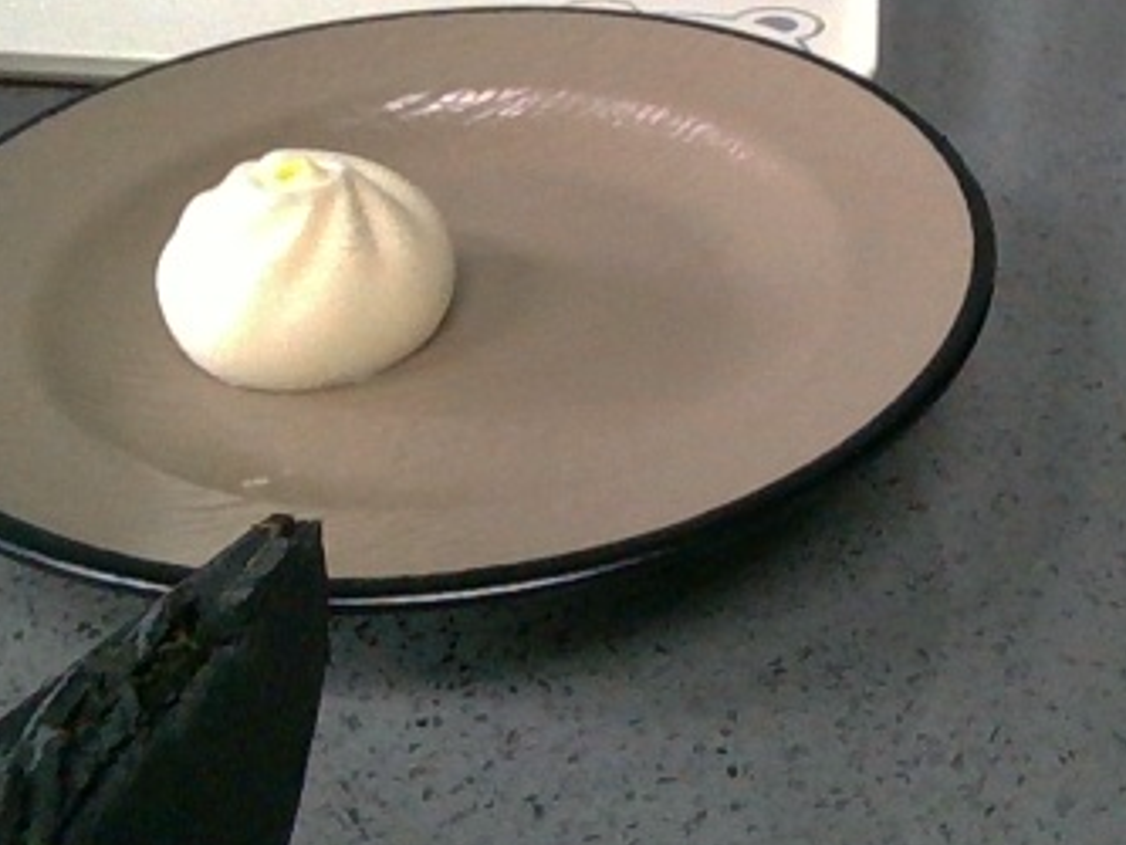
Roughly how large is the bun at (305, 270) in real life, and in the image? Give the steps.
Real span: about 5.8 cm
Edges: (157, 270), (454, 270)
Span in pixels = 454 - 157 = 297 px
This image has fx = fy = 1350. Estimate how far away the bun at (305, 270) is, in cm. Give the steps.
Depth = focal length * real span / span in pixels = 1350 * 5.8 / 297 = 26.4 cm
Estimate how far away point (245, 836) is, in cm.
8.6
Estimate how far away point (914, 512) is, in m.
0.274
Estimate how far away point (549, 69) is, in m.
0.360
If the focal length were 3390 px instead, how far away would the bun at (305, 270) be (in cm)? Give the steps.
Depth = focal length * real span / span in pixels = 3390 * 5.8 / 297 = 66.2 cm
